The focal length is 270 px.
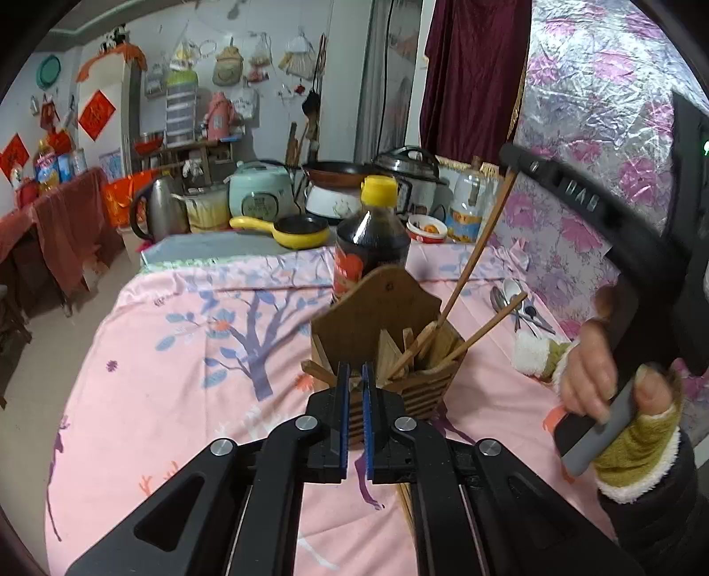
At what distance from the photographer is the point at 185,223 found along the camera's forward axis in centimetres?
76.3

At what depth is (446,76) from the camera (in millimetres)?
752

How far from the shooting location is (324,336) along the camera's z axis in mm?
251

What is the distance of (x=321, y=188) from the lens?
81.9cm

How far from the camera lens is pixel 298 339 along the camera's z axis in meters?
0.418

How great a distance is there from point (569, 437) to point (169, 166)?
7.452 ft

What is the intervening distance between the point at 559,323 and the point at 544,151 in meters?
0.441

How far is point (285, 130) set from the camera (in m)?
1.927

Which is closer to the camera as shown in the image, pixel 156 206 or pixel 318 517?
pixel 318 517

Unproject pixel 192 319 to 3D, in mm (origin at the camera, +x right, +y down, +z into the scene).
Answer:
(-291, 32, 424)

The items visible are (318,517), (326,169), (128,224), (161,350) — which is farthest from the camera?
(128,224)

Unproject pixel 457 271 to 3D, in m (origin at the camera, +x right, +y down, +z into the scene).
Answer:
(0.254, -0.076, 0.646)

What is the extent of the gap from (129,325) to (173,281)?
5.43 inches

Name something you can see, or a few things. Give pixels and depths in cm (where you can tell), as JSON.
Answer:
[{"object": "yellow pan", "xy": [301, 231], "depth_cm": 67.5}, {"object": "floral foil wall", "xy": [598, 133]}, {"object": "pink tablecloth", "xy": [177, 355], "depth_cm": 35.7}, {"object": "long chopstick", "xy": [474, 253]}, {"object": "dark sauce bottle", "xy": [372, 248], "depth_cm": 24.7}, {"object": "wooden utensil holder", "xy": [377, 310], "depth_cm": 26.0}]

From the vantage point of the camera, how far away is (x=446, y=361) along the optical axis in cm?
26.4

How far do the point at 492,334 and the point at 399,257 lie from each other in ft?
1.056

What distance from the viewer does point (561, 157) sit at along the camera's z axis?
1.446 ft

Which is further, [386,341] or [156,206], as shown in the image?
[156,206]
